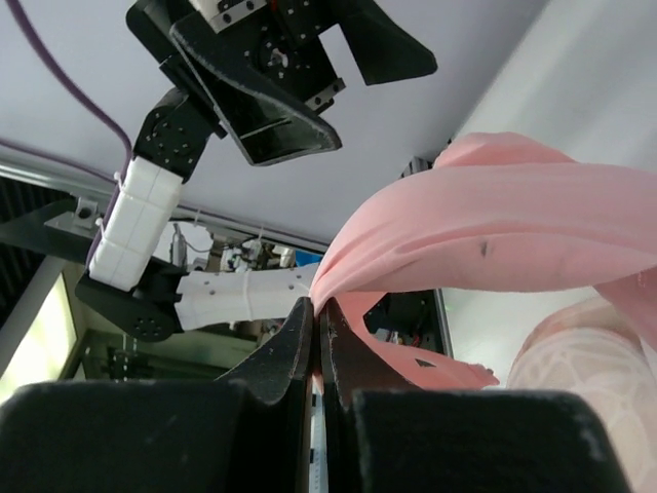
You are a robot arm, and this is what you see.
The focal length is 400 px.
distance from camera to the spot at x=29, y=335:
379 cm
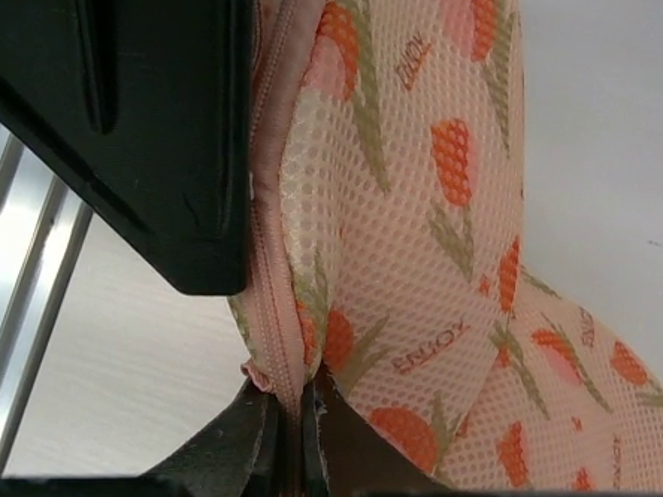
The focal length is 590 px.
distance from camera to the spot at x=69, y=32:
9 cm
